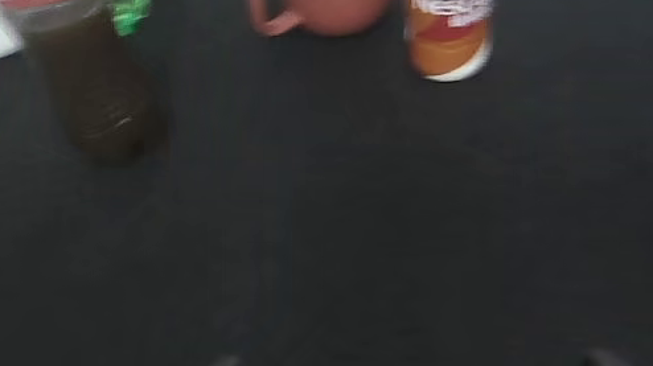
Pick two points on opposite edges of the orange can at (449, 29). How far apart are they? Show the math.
Physical size ≈ 5.2 cm
Opposite edges: (405, 29), (491, 29)
Size in the image = 491 - 405 = 86 px
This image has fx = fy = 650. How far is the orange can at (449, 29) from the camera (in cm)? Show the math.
Depth = focal length · physical size / size in the image = 650 · 5.2 / 86 = 39.3 cm
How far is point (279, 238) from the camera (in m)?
0.339
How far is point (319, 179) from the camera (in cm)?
36.2
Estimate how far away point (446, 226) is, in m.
0.338
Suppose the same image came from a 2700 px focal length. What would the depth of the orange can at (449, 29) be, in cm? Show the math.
Depth = focal length · physical size / size in the image = 2700 · 5.2 / 86 = 163.3 cm
